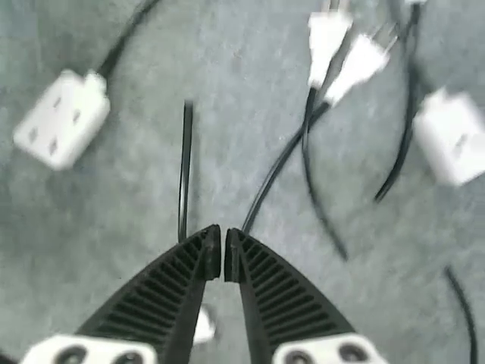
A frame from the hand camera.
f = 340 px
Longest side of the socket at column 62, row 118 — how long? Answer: 6.2 cm
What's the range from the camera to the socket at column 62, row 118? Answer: 20.2 cm
